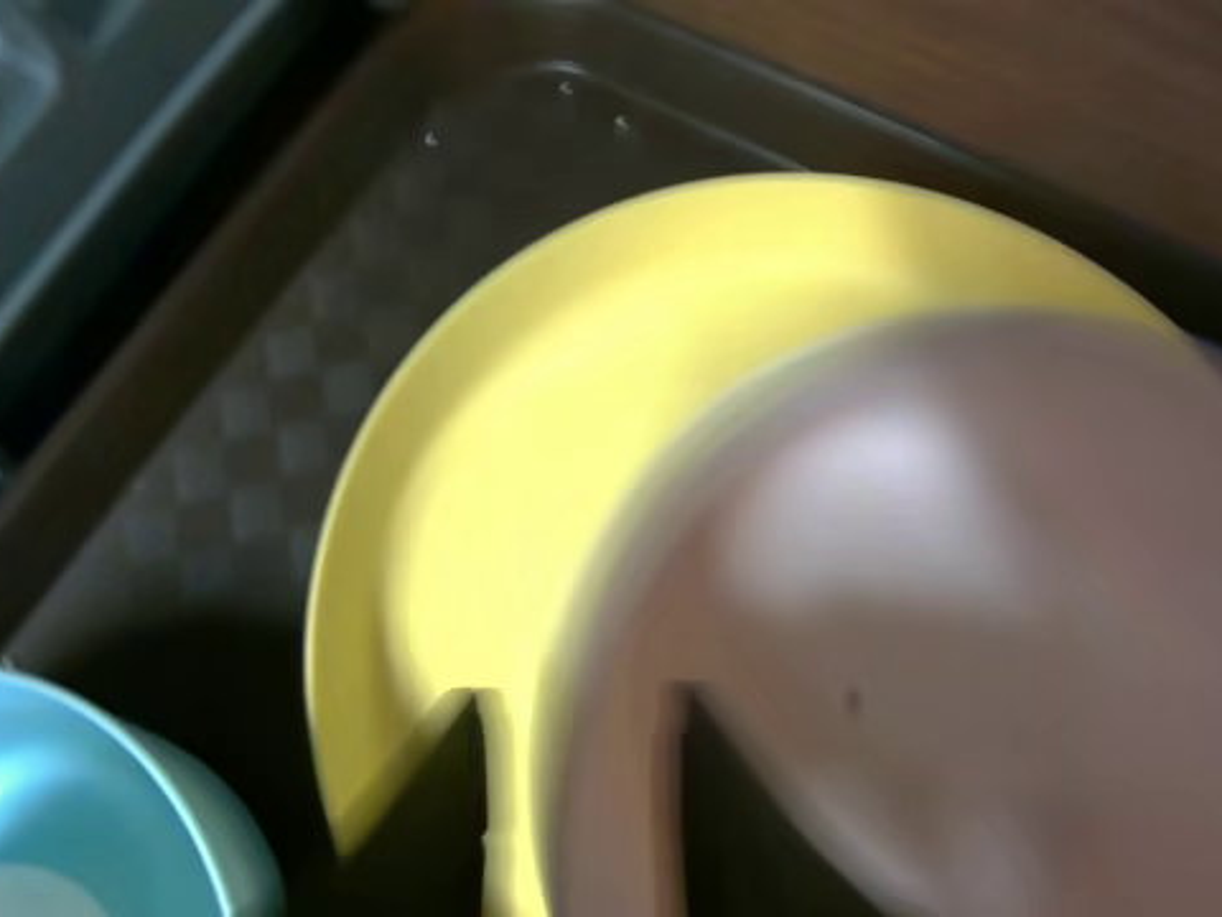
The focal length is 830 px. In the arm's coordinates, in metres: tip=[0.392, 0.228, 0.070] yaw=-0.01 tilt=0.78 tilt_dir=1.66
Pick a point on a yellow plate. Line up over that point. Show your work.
Yellow plate: at (734, 268)
Going straight down, the gripper lands at: (601, 755)
Gap right in the image: about 0.030 m
Gap up in the image: about 0.099 m
Image right, in the arm's axes = (cos(yaw), sin(yaw)) = (cos(-0.01), sin(-0.01)) = (1.000, -0.010)
Image up, in the arm's axes = (-sin(yaw), cos(yaw)) = (0.010, 1.000)
Move = gap right * image right + gap up * image up = 0.030 * (1.000, -0.010) + 0.099 * (0.010, 1.000) = (0.031, 0.099) m
New position = tip + move = (0.392, 0.228) + (0.031, 0.099) = (0.423, 0.327) m
Length of the move = sqrt(0.031^2 + 0.099^2) = 0.104 m
Lined up to begin with (within 0.02 m)? 0.104 >= 0.02, so no
